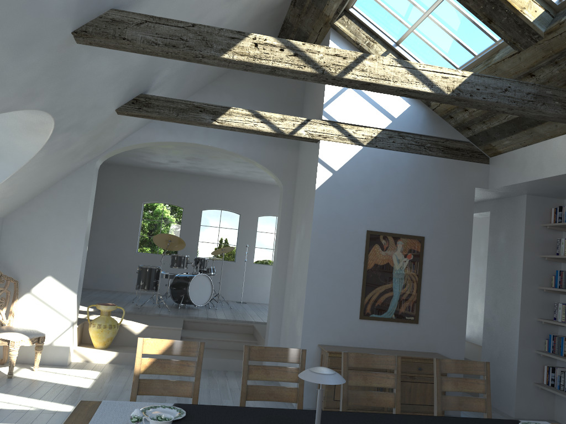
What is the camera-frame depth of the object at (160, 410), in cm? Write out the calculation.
Opposite edges: (142, 413), (185, 412)
Real span parallel to the image plane ≈ 23.7 cm
Apparent span = √((185 − 142)² + (413 − 412)²) = 43 px
Focal length ≈ 490 px
Depth = focal length × real span ÷ apparent span = 490 × 23.7 ÷ 43 = 270.1 cm
